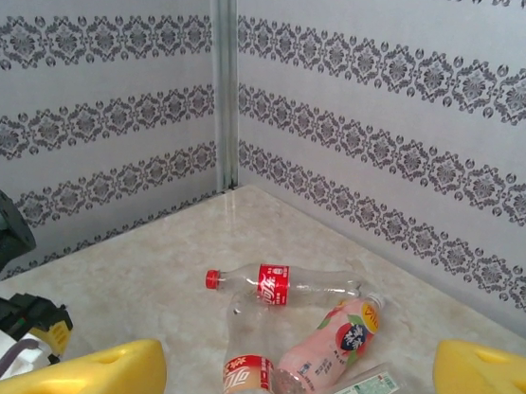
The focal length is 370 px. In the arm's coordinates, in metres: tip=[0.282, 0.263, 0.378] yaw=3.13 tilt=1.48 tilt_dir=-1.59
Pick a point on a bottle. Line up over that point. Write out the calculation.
Bottle: at (312, 367)
Where the gripper would land: below the image
Gap right in the image ≈ 0.035 m
Gap up in the image ≈ 0.220 m
Image right, in the arm's axes = (cos(yaw), sin(yaw)) = (cos(3.13), sin(3.13)) = (-1.000, 0.012)
Image up, in the arm's axes = (-sin(yaw), cos(yaw)) = (-0.012, -1.000)
Move = gap right × image right + gap up × image up = 0.035 × (-1.000, 0.012) + 0.220 × (-0.012, -1.000) = (-0.038, -0.220) m
New position = tip + move = (0.282, 0.263) + (-0.038, -0.220) = (0.244, 0.043) m
Distance to move = √((-0.038)² + (-0.220)²) = 0.223 m
Lined up before the move (within 0.02 m)? 0.223 ≥ 0.02, so no
